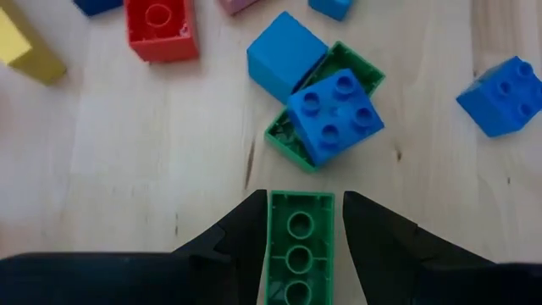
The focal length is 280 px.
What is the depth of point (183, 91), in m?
0.16
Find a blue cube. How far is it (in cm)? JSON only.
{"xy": [284, 64], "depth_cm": 13.3}
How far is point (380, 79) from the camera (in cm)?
14.0
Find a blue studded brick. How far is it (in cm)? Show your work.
Location: (335, 114)
Endpoints: (314, 84), (350, 146)
Apparent size = √((350 - 314)² + (146 - 84)²) = 72 px
Physical size ≈ 3.1 cm
Depth = focal length × physical size / apparent size = 280 × 3.1 / 72 = 12.1 cm
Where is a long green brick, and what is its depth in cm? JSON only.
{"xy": [299, 246], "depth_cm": 12.9}
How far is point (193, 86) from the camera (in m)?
0.16
